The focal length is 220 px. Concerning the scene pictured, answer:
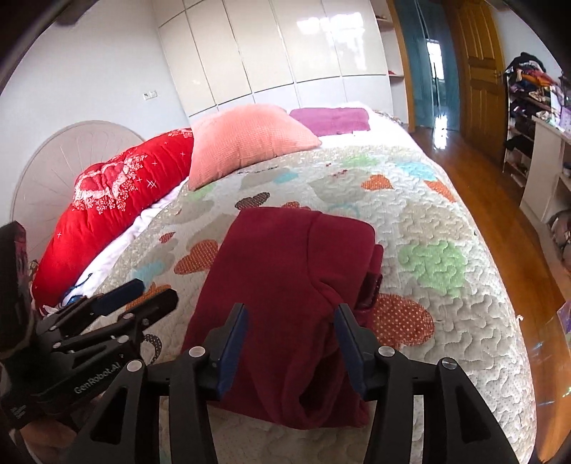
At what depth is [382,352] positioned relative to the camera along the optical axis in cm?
7.3

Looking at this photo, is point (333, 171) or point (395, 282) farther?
point (333, 171)

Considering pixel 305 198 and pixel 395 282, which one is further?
pixel 305 198

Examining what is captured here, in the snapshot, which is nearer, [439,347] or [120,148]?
[439,347]

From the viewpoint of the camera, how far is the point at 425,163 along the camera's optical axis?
42.5 centimetres

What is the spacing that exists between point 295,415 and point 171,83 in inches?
109.24

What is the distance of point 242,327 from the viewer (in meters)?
0.107

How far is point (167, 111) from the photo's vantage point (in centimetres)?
169.2

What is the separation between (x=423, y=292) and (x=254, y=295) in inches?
7.24

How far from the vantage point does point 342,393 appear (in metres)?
0.133

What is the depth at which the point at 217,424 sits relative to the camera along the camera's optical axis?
15.9 cm

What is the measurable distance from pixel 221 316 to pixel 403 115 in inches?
111.61

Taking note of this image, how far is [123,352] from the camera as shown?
0.280 ft

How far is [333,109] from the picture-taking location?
86.7cm

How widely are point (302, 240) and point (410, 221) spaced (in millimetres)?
183

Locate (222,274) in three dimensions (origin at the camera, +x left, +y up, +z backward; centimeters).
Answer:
(7.0, -2.3, -23.6)

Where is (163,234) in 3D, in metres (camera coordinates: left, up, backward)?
(0.296, 0.045, -0.470)
